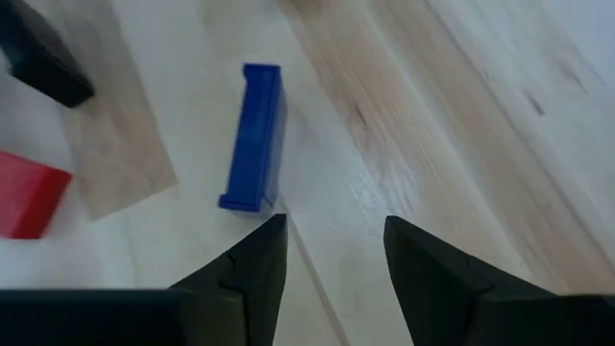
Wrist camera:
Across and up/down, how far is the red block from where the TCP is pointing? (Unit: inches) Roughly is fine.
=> Left 5 in and up 0 in.
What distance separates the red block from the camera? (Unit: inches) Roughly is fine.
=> Roughly 6 in.
